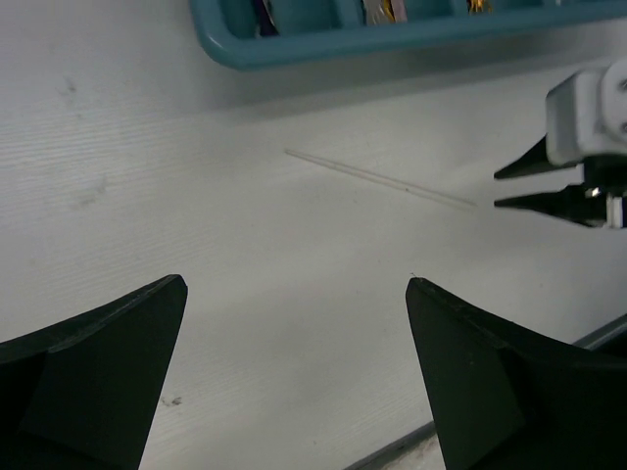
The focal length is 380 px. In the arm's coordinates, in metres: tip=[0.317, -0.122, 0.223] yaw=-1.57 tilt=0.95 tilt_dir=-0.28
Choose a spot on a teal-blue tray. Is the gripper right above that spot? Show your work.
Teal-blue tray: at (434, 22)
Spot straight below the gripper: (220, 263)
Error right in the picture ~ 0.151 m
Error up in the picture ~ 0.196 m
Picture right, in the arm's axes = (cos(yaw), sin(yaw)) = (cos(-1.57), sin(-1.57)) = (0.001, -1.000)
Picture up, in the arm's axes = (-sin(yaw), cos(yaw)) = (1.000, 0.001)
Move = error right * picture right + error up * picture up = 0.151 * (0.001, -1.000) + 0.196 * (1.000, 0.001) = (0.196, -0.151) m
New position = tip + move = (0.317, -0.122) + (0.196, -0.151) = (0.513, -0.273) m
Distance to move = sqrt(0.196**2 + (-0.151)**2) = 0.247 m
Lined up (within 0.02 m)? 0.247 >= 0.02, so no
